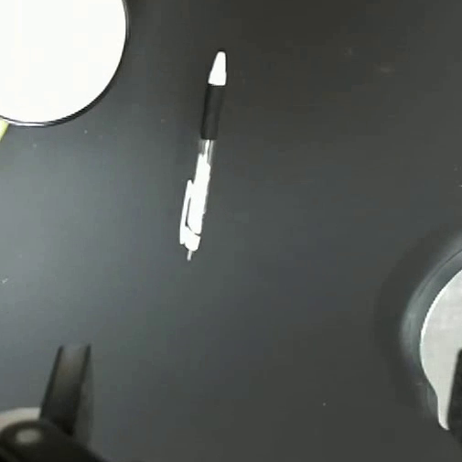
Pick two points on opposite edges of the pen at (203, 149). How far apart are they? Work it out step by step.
Actual size ~ 13.3 cm
Endpoints: (187, 248), (219, 52)
Size in the image = sqrt((219 - 187)**2 + (248 - 52)**2) = 199 px
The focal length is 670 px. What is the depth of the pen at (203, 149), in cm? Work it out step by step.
Depth = focal length * actual size / size in the image = 670 * 13.3 / 199 = 44.8 cm
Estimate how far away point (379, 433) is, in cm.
57.1
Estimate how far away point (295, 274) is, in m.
0.498
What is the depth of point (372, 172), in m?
0.471
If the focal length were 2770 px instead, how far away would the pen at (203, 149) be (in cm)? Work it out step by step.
Depth = focal length * actual size / size in the image = 2770 * 13.3 / 199 = 185.1 cm
